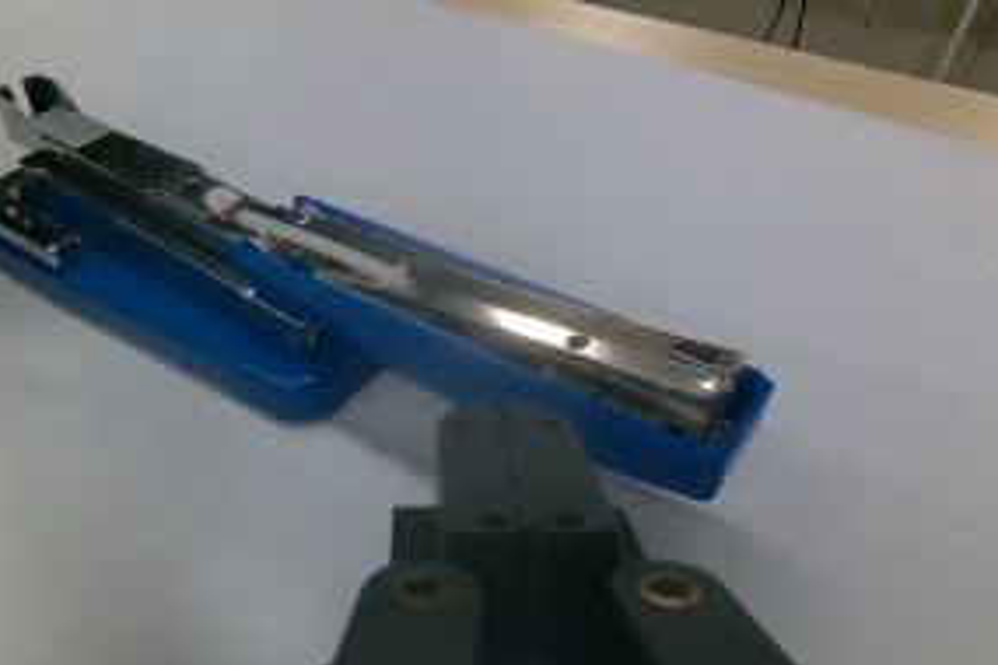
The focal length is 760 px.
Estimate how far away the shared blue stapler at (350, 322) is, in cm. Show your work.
Real size ≈ 4.5 cm
Edge pixels: (313, 417), (388, 228)
Size in the image = √((388 - 313)² + (417 - 228)²) = 203 px
Depth = focal length × real size / size in the image = 760 × 4.5 / 203 = 16.8 cm
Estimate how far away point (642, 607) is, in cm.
6.7
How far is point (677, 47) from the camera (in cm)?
36.8
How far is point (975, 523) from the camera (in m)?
0.150
